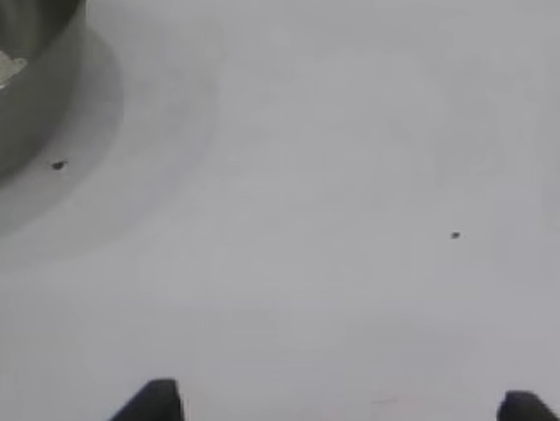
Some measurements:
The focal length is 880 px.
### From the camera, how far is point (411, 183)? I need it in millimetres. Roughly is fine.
It's 413 mm away.

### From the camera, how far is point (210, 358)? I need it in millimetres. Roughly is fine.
It's 361 mm away.

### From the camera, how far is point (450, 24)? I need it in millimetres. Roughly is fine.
It's 485 mm away.

